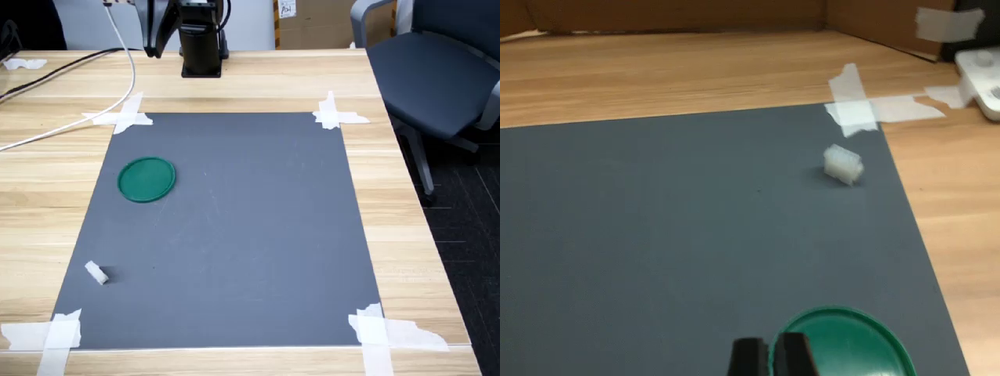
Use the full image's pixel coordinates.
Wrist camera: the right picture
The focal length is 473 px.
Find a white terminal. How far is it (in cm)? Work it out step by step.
Pixel: (843, 164)
Opposite edges: (823, 154), (862, 174)
Span in the image = √((862 - 823)² + (174 - 154)²) = 44 px
Real span ≈ 3.2 cm
Distance = focal length × real span / span in the image = 473 × 3.2 / 44 = 34.4 cm
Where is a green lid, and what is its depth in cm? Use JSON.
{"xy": [851, 345], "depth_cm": 29.5}
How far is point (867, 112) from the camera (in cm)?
42.7
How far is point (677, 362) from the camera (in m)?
0.29
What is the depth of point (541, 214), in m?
0.37
